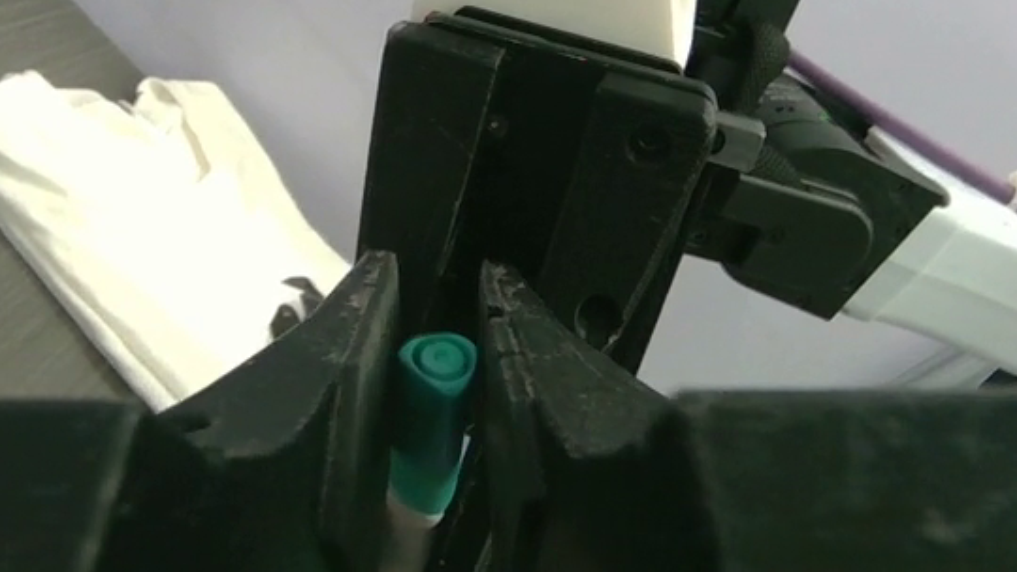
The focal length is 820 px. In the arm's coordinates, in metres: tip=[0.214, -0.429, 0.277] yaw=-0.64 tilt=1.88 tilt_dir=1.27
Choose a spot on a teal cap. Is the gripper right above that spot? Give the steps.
Teal cap: pixel (437, 356)
Spot straight below the gripper: (425, 286)
Offset right in the picture ≈ 0.000 m
Offset up in the picture ≈ -0.025 m
Picture right, in the arm's axes = (cos(yaw), sin(yaw)) = (cos(-0.64), sin(-0.64)) = (0.802, -0.597)
Picture up, in the arm's axes = (-sin(yaw), cos(yaw)) = (0.597, 0.802)
Move = offset right × picture right + offset up × picture up = 0.000 × (0.802, -0.597) + (-0.025) × (0.597, 0.802) = (-0.015, -0.020) m
New position = tip + move = (0.214, -0.429) + (-0.015, -0.020) = (0.199, -0.449) m
Distance to move = √((-0.015)² + (-0.020)²) = 0.025 m
Lined up (within 0.02 m)? 0.025 ≥ 0.02, so no
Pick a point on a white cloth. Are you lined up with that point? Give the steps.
White cloth: pixel (132, 192)
Spot straight below the gripper: (425, 286)
Offset right in the picture ≈ -0.038 m
Offset up in the picture ≈ 0.301 m
Picture right, in the arm's axes = (cos(yaw), sin(yaw)) = (cos(-0.64), sin(-0.64)) = (0.802, -0.597)
Picture up, in the arm's axes = (-sin(yaw), cos(yaw)) = (0.597, 0.802)
Move = offset right × picture right + offset up × picture up = -0.038 × (0.802, -0.597) + 0.301 × (0.597, 0.802) = (0.149, 0.264) m
New position = tip + move = (0.214, -0.429) + (0.149, 0.264) = (0.363, -0.165) m
Distance to move = √(0.149² + 0.264²) = 0.303 m
Lined up (within 0.02 m)? 0.303 ≥ 0.02, so no
